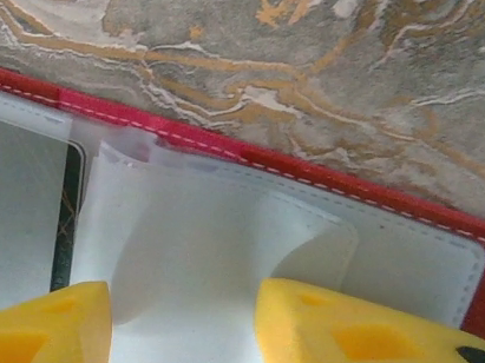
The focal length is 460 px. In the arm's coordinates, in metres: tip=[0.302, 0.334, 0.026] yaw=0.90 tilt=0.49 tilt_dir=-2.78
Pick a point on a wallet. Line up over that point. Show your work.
Wallet: at (179, 213)
Where the gripper would land: (193, 294)
Error right in the image: about -0.001 m
Error up in the image: about 0.018 m
Image right, in the arm's axes = (cos(yaw), sin(yaw)) = (cos(0.90), sin(0.90)) = (0.622, 0.783)
Image up, in the arm's axes = (-sin(yaw), cos(yaw)) = (-0.783, 0.622)
Move = error right * image right + error up * image up = -0.001 * (0.622, 0.783) + 0.018 * (-0.783, 0.622) = (-0.015, 0.010) m
New position = tip + move = (0.302, 0.334) + (-0.015, 0.010) = (0.287, 0.344) m
Distance to move = sqrt((-0.015)^2 + 0.010^2) = 0.018 m
Lined up before the move (within 0.02 m)? 0.018 < 0.02, so yes
